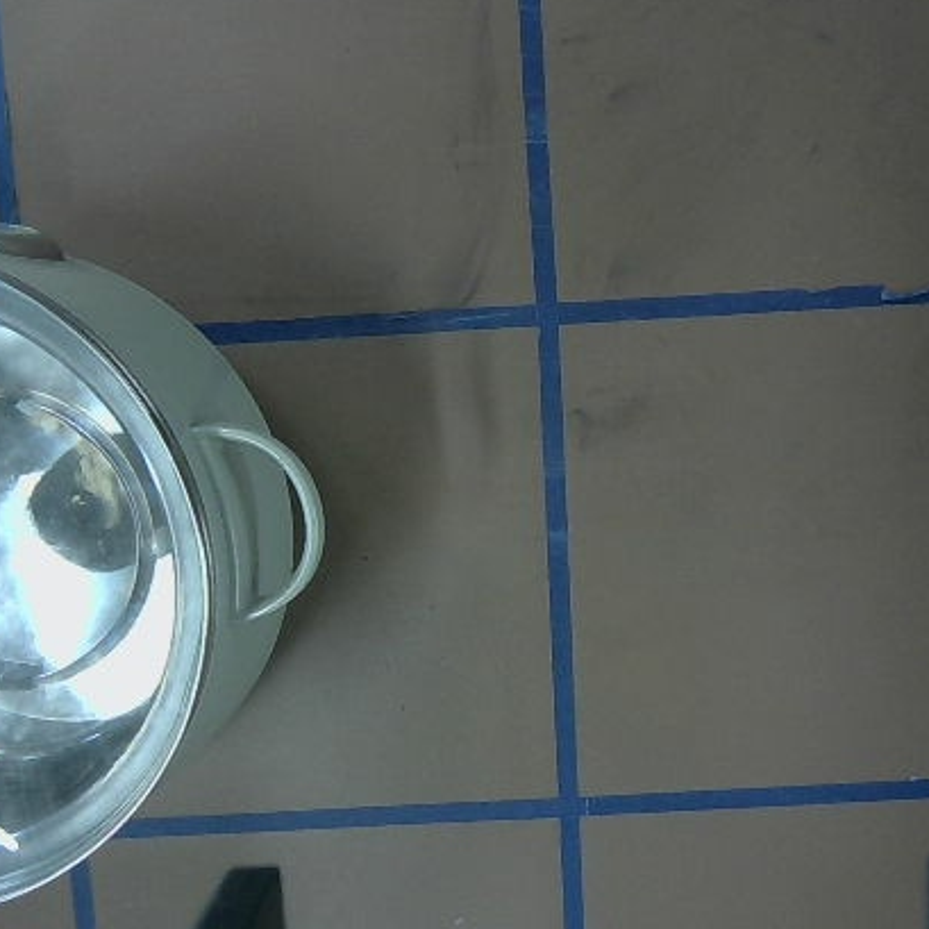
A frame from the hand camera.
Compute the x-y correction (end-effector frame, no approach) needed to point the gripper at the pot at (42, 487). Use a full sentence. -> The sideways and vertical offset from the gripper's axis to the pot is 0.216 m left and 0.034 m up.
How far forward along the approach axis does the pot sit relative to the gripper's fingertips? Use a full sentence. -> Projected onto the approach axis, the distance from the fingertips to the pot comes to 0.293 m.
